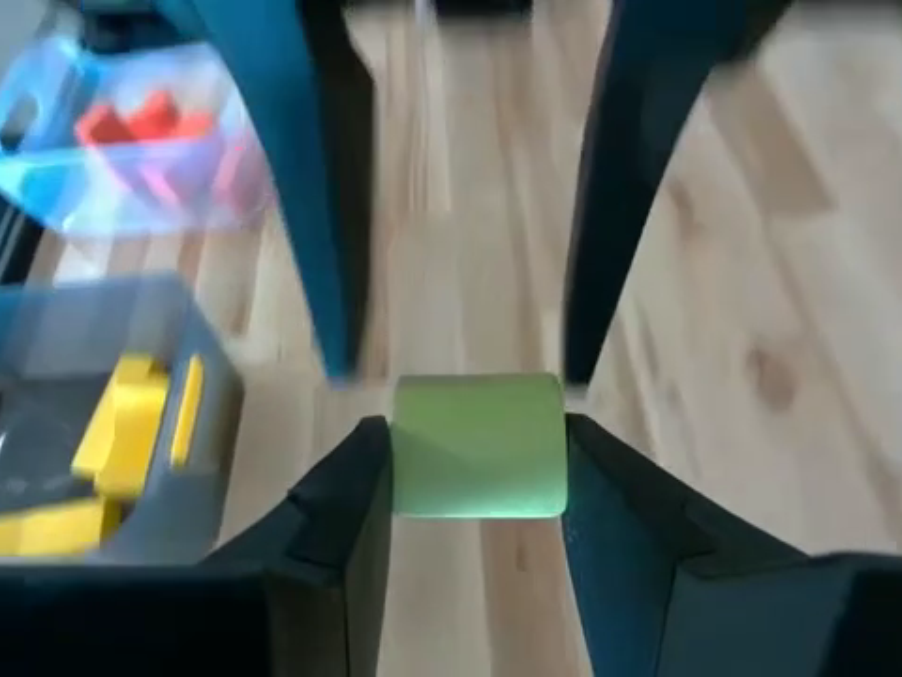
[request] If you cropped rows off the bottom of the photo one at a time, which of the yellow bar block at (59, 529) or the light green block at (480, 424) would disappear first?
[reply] The yellow bar block.
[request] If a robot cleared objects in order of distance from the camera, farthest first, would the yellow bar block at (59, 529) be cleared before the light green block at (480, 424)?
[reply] Yes.
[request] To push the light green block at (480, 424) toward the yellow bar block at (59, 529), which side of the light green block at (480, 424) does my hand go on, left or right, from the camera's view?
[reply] Right.
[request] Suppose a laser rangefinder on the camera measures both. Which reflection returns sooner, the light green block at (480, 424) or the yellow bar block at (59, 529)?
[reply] The light green block.
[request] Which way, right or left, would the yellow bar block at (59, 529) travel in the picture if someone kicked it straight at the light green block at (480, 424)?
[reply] Right.
